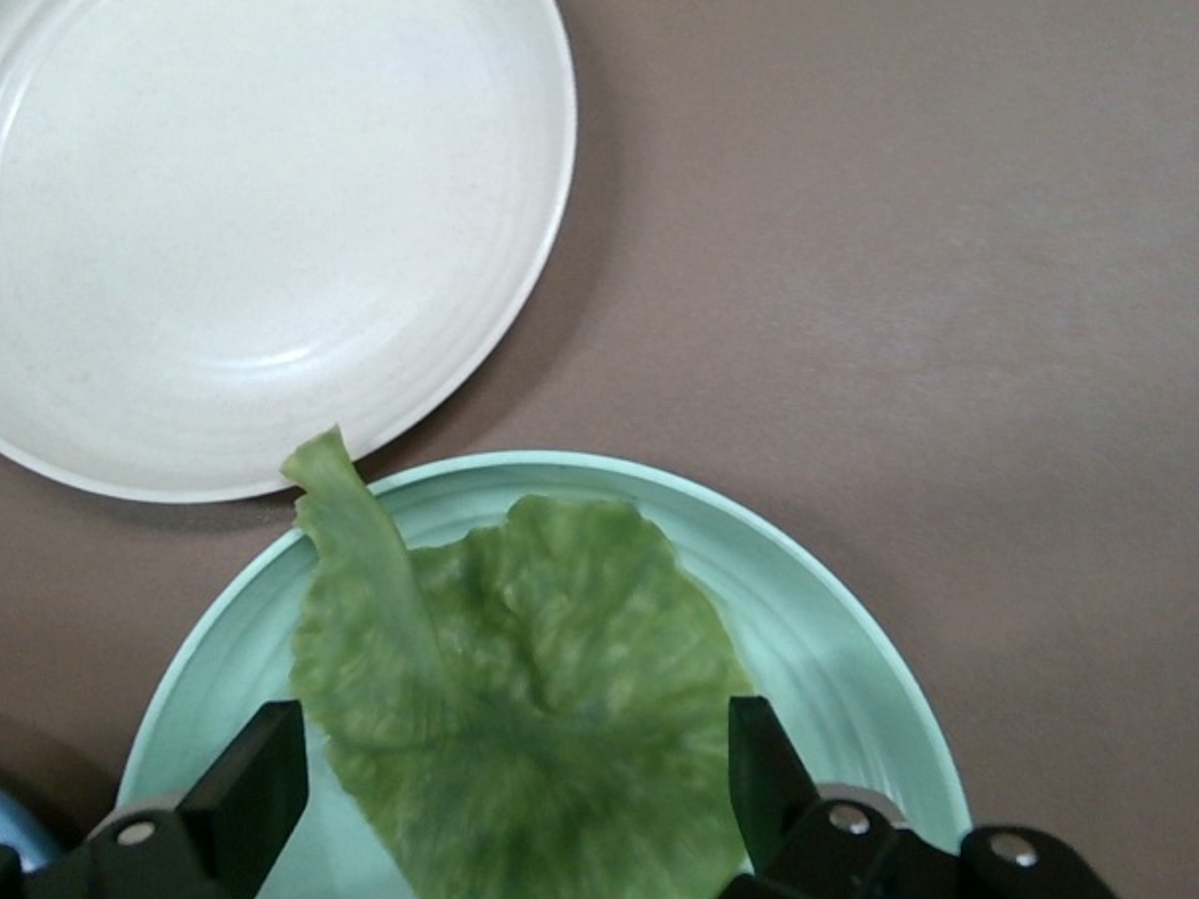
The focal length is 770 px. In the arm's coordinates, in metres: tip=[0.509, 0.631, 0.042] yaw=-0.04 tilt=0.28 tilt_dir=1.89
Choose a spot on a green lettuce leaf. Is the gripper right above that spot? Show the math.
Green lettuce leaf: pixel (507, 715)
Spot straight below the gripper: (536, 686)
Gap right in the picture ≈ -0.007 m
Gap up in the picture ≈ -0.007 m
Picture right, in the arm's axes = (cos(yaw), sin(yaw)) = (cos(-0.04), sin(-0.04)) = (0.999, -0.040)
Picture up, in the arm's axes = (-sin(yaw), cos(yaw)) = (0.040, 0.999)
Move = gap right × picture right + gap up × picture up = -0.007 × (0.999, -0.040) + (-0.007) × (0.040, 0.999) = (-0.007, -0.007) m
New position = tip + move = (0.509, 0.631) + (-0.007, -0.007) = (0.502, 0.624) m
Length of the move = √((-0.007)² + (-0.007)²) = 0.010 m
Lined up (within 0.02 m)? 0.010 < 0.02, so yes
